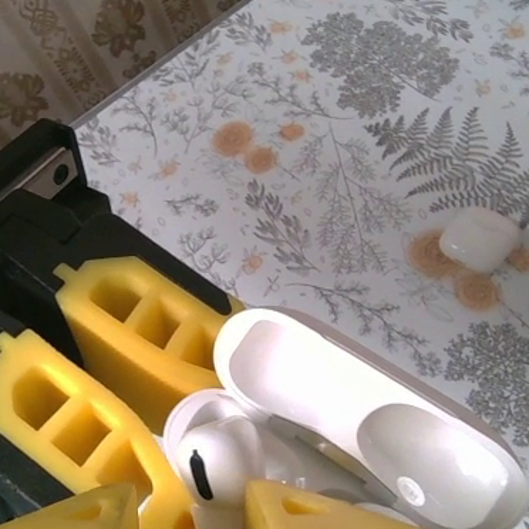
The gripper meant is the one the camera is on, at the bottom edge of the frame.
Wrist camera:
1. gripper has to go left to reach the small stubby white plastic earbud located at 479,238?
no
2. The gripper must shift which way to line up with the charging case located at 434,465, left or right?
right
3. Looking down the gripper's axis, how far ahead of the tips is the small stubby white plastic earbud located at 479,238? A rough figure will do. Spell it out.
twelve inches
